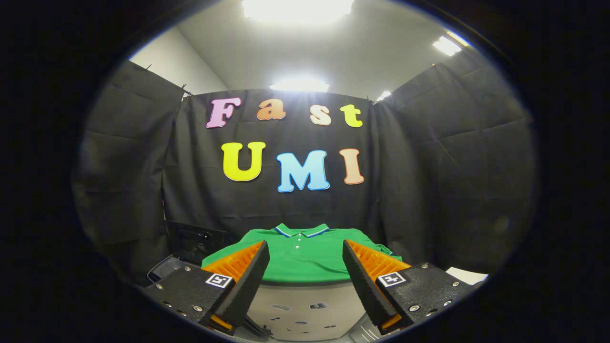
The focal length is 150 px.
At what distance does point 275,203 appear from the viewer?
1.005 meters

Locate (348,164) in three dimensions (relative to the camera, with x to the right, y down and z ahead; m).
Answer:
(0.275, -0.080, 1.067)

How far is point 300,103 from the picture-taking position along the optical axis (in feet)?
3.684

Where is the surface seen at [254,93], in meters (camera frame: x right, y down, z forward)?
(-0.473, -0.794, 1.078)

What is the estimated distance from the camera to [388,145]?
0.994m

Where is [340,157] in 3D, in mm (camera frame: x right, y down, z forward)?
(220, -130, 1071)

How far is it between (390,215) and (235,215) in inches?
41.77

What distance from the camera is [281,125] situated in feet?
3.559

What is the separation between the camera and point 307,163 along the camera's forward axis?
1056 millimetres

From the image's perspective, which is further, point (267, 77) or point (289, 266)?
point (267, 77)

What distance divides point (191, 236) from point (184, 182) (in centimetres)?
62.5

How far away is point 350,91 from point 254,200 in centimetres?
249.9

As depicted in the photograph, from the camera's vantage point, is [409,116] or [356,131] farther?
[356,131]

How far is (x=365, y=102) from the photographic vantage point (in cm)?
117.6

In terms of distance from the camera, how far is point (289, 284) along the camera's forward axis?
0.653 ft

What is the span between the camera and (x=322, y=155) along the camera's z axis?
1.068m

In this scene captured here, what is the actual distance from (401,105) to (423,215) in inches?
33.34

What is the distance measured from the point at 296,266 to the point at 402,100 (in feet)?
3.962

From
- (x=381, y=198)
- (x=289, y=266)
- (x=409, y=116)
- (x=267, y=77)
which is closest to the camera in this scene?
(x=289, y=266)

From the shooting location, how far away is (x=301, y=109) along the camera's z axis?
1113mm

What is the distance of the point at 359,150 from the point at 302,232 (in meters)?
0.847

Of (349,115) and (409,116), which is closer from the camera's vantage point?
(409,116)

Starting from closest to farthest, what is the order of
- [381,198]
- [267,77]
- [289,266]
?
1. [289,266]
2. [381,198]
3. [267,77]
